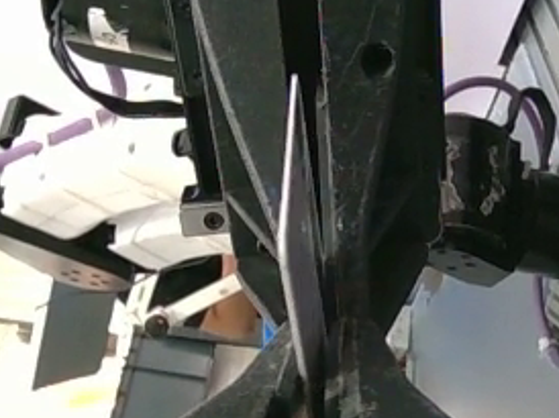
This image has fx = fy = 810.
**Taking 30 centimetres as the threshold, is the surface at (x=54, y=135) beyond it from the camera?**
Yes

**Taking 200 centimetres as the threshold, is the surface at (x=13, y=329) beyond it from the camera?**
Yes

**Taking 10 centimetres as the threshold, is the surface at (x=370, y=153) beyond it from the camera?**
Yes

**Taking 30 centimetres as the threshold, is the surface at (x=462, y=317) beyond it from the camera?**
Yes

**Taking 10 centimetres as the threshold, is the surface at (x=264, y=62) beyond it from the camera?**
Yes

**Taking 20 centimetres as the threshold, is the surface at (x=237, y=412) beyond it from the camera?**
No

